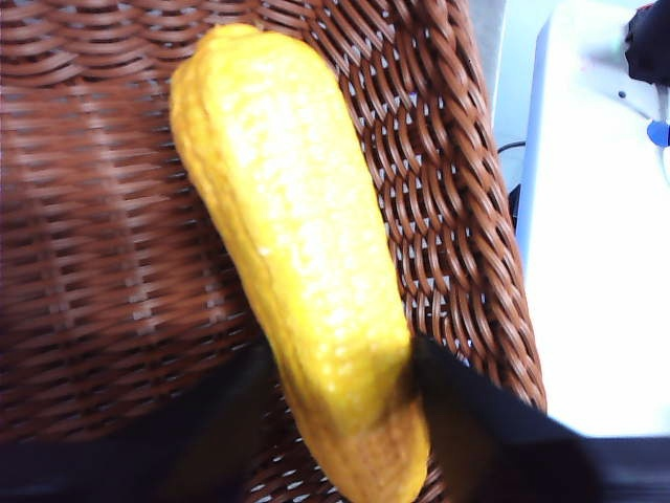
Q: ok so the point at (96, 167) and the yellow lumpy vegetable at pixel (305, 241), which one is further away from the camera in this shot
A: The point at (96, 167)
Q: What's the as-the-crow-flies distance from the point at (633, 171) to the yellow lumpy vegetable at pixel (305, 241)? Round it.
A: About 31 centimeters
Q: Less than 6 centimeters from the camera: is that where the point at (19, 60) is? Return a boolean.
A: False
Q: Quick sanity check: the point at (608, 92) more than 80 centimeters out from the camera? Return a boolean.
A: False
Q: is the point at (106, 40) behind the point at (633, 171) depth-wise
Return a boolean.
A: False
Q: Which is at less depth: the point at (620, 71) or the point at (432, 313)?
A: The point at (432, 313)
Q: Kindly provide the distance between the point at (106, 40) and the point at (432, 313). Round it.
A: About 15 centimeters
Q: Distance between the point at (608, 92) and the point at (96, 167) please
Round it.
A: About 34 centimeters
